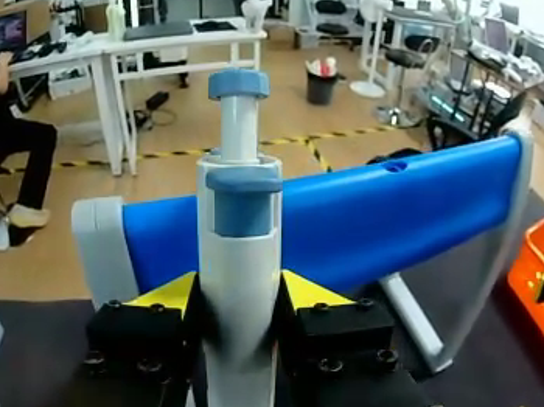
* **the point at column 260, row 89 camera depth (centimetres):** 9
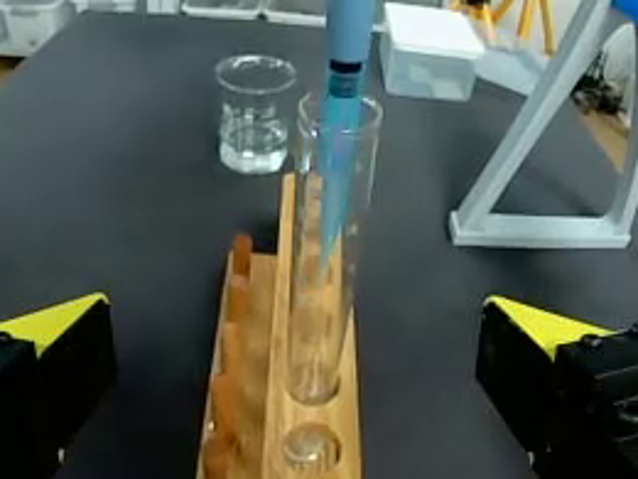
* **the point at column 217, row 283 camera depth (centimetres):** 34
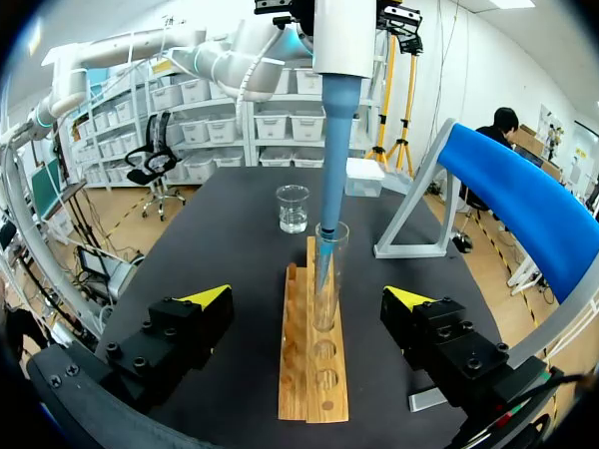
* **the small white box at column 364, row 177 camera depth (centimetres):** 53
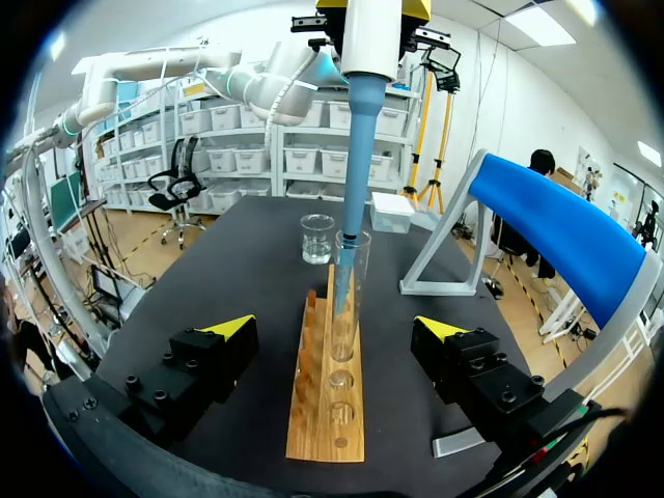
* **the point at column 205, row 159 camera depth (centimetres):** 183
